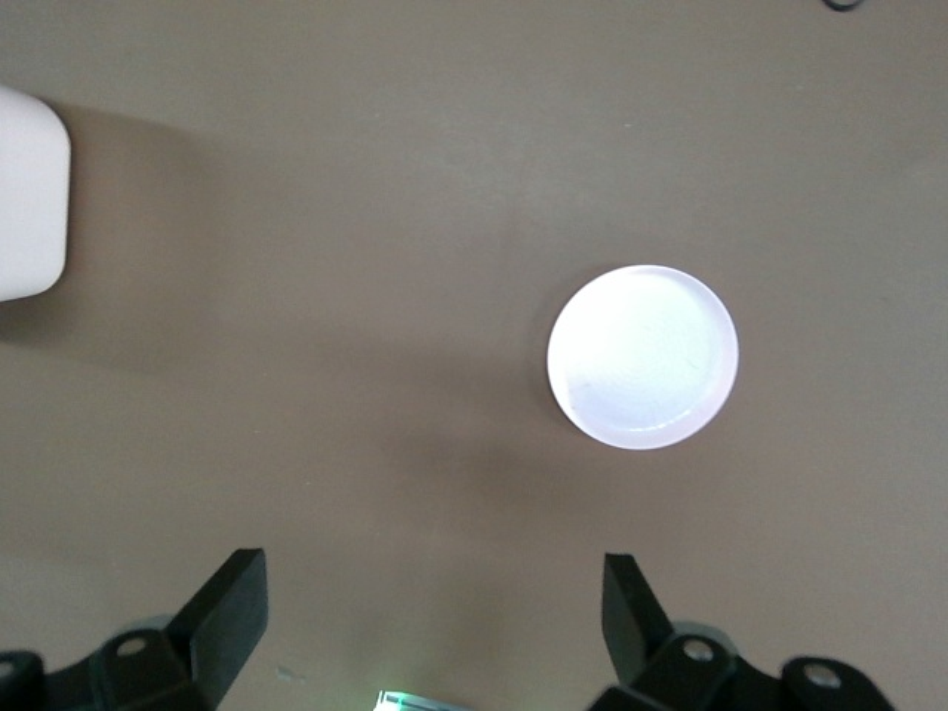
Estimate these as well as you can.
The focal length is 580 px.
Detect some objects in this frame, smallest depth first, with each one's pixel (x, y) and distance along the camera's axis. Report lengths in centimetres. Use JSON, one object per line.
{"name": "white plastic box", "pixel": [34, 144], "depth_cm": 50.2}
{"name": "white round plate", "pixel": [643, 357], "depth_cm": 57.9}

